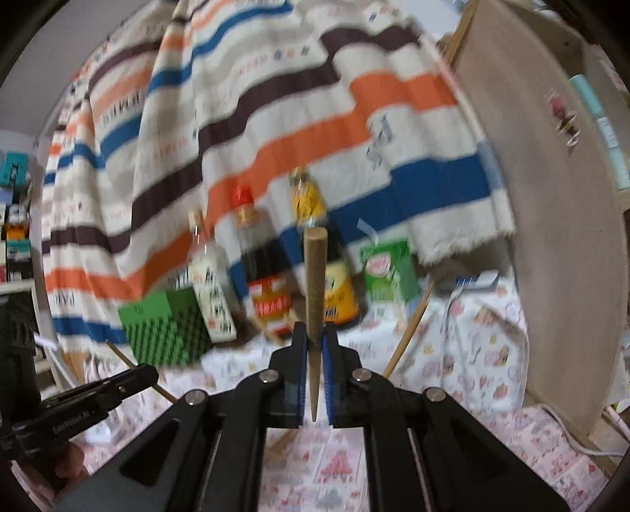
- deeper of the point at (495,153) and the point at (333,335): point at (495,153)
- depth of the point at (401,166) (centimetres): 24.9
- the point at (333,335) to the point at (401,166) straight line (centimetres): 22.5
